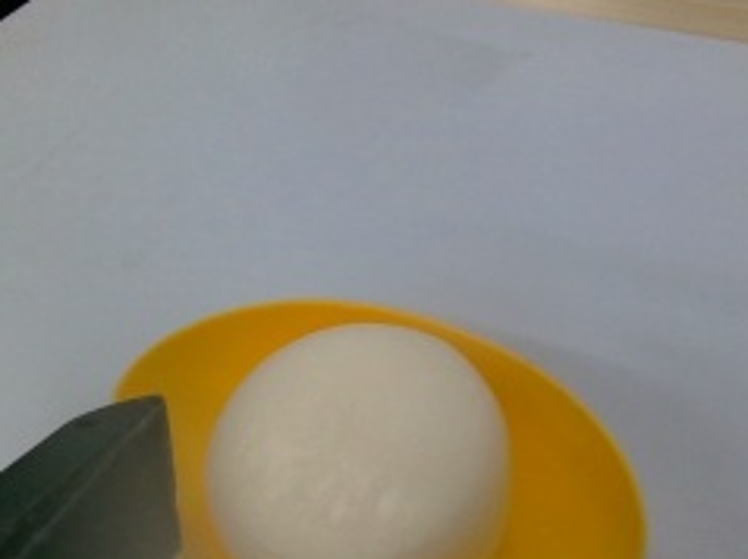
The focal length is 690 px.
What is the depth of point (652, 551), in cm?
18.0
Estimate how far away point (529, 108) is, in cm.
28.6
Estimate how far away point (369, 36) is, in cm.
33.5
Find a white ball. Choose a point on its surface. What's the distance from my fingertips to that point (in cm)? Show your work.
Where the fingertips would meet: pixel (483, 416), depth ≈ 11.2 cm
White ball: pixel (359, 447), depth ≈ 14.0 cm
Ahead = object depth - fingertip depth = 14.0 - 11.2 = 2.8 cm
Right of the fingertips ≈ -2.3 cm
Down from the fingertips ≈ 0.8 cm
Total distance = √(ahead² + right² + down²) = √(2.8² + (-2.3)² + 0.8²) = 3.7 cm
